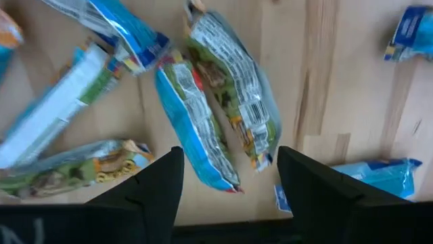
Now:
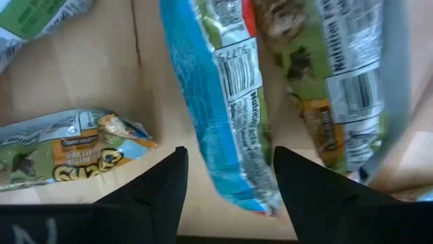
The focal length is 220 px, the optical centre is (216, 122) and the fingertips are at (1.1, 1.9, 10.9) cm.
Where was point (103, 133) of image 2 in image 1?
[124, 150]
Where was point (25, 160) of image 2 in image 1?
[77, 171]
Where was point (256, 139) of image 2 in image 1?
[216, 143]
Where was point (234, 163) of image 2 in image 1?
[204, 157]
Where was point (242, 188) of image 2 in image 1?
[213, 174]
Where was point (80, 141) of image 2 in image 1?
[109, 158]
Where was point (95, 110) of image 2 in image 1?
[115, 139]
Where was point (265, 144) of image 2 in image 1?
[222, 146]
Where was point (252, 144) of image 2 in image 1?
[214, 146]
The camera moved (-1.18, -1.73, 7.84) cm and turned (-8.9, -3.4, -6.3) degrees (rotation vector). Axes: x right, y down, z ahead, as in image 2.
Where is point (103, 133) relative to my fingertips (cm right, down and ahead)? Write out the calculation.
Match in image 1: (124, 150)
Lens distortion: small
With the camera's turn undone = (124, 150) rotated by (8.9, 3.4, 6.3) degrees = (139, 106)
Disparity in x = 139 − 103 = 36 px
Pixels from centre = 139 − 216 = -77 px
Depth = (focal length × move right − pixels from centre × move ahead) ÷ disparity = (220 × (-1.18) − (-77) × 7.84) ÷ 36 = (-259.6 − (-603.68)) ÷ 36 = 344.08 ÷ 36 = 9.6 cm
Right of the camera = (x − centre x) × depth ÷ focal length = (103 − 216) × 9.6 ÷ 220 = -4.9 cm
Down from the camera = (y − centre y) × depth ÷ focal length = (133 − 122) × 9.6 ÷ 220 = 0.5 cm
Offset = (right, down, depth) − fingertips = (-4.9, 0.5, 9.6) − (1.1, 1.9, 10.9) = (-6.0, -1.4, -1.3) cm
Would the fingertips close on that exact spot? no
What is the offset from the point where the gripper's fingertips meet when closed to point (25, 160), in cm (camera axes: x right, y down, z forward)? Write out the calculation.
Match in image 1: (77, 171)
Lens distortion: small
With the camera's turn undone = (77, 171) rotated by (8.9, 3.4, 6.3) degrees = (94, 121)
Disparity in x = 94 − 25 = 69 px
Pixels from centre = 94 − 216 = -122 px
Depth = (focal length × move right − pixels from centre × move ahead) ÷ disparity = (220 × (-1.18) − (-122) × 7.84) ÷ 69 = (-259.6 − (-956.48)) ÷ 69 = 696.88 ÷ 69 = 10.1 cm
Right of the camera = (x − centre x) × depth ÷ focal length = (25 − 216) × 10.1 ÷ 220 = -8.8 cm
Down from the camera = (y − centre y) × depth ÷ focal length = (160 − 122) × 10.1 ÷ 220 = 1.7 cm
Offset = (right, down, depth) − fingertips = (-8.8, 1.7, 10.1) − (1.1, 1.9, 10.9) = (-9.9, -0.2, -0.8) cm
Would the fingertips close on that exact spot? no
